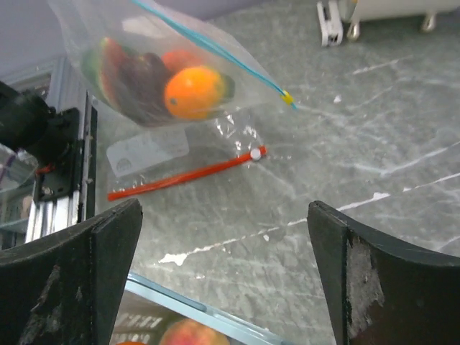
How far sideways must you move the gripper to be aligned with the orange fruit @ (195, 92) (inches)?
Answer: It comes to 1.6 inches to the left.
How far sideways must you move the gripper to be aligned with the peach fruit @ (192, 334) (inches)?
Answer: It comes to 1.6 inches to the left.
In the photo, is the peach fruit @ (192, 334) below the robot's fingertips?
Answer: Yes.
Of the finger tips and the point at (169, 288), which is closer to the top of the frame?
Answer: The finger tips are nearer the top of the frame than the point at (169, 288).
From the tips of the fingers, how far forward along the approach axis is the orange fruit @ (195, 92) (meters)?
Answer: The orange fruit @ (195, 92) is 0.175 meters ahead.
